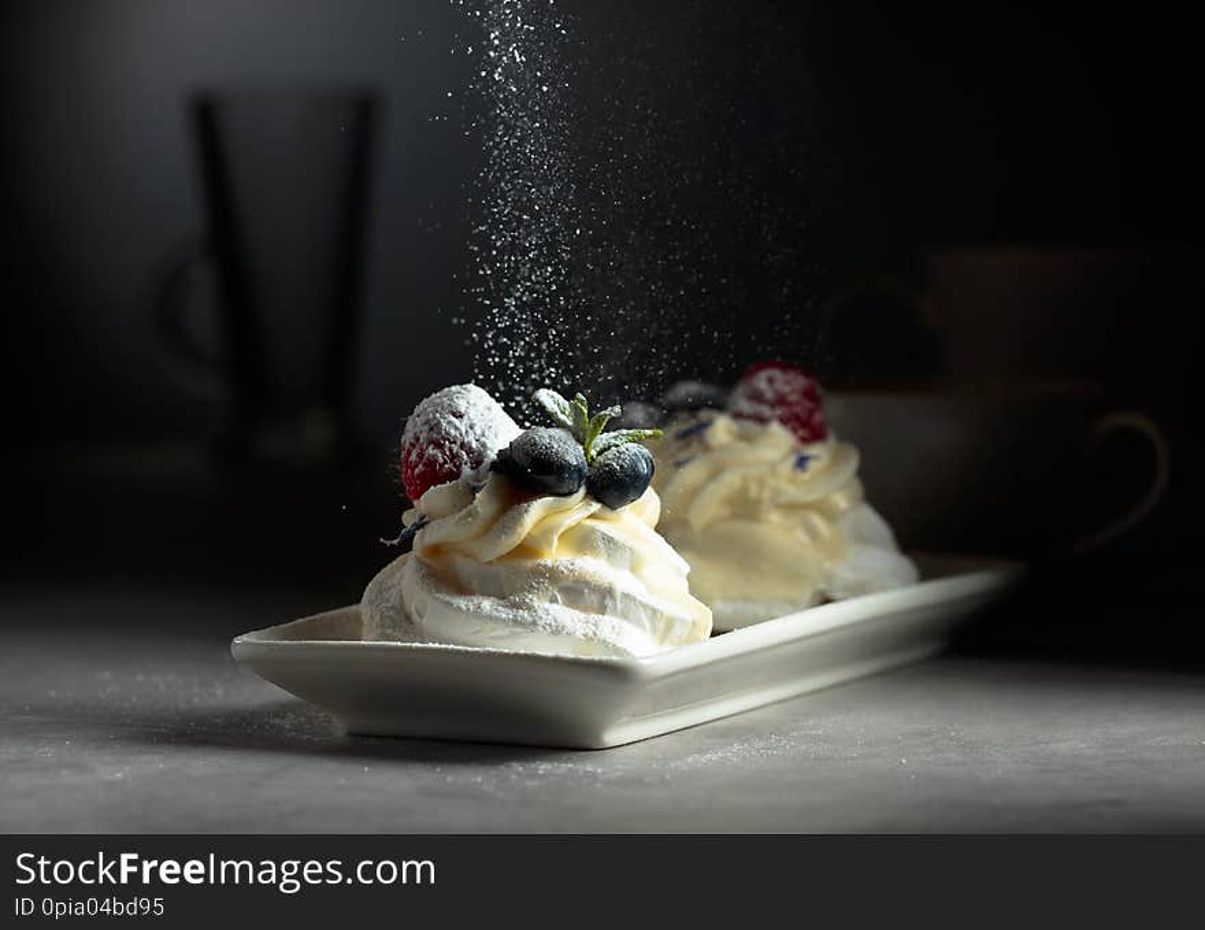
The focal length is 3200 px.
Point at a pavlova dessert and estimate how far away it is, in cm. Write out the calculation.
Location: (530, 536)
Edges: (407, 492), (711, 615)
Span in pixels = √((711 - 407)² + (615 - 492)²) = 328 px
True span ≈ 6.6 cm
Distance from the camera = focal length · true span / span in pixels = 3200 · 6.6 / 328 = 64.4 cm
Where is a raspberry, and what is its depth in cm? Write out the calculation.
Location: (452, 437)
Edges: (401, 475), (497, 403)
Span in pixels = √((497 - 401)² + (475 - 403)²) = 120 px
True span ≈ 2.5 cm
Distance from the camera = focal length · true span / span in pixels = 3200 · 2.5 / 120 = 66.7 cm
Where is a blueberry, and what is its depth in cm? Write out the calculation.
Location: (544, 462)
Edges: (497, 455), (585, 467)
Span in pixels = √((585 - 497)² + (467 - 455)²) = 89 px
True span ≈ 1.8 cm
Distance from the camera = focal length · true span / span in pixels = 3200 · 1.8 / 89 = 64.7 cm
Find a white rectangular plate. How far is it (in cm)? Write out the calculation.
Location: (610, 684)
Edges: (248, 667), (1015, 580)
Span in pixels = √((1015 - 248)² + (667 - 580)²) = 772 px
True span ≈ 15.3 cm
Distance from the camera = focal length · true span / span in pixels = 3200 · 15.3 / 772 = 63.4 cm
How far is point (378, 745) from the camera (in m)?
0.635
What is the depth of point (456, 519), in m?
0.643
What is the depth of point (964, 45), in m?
1.121
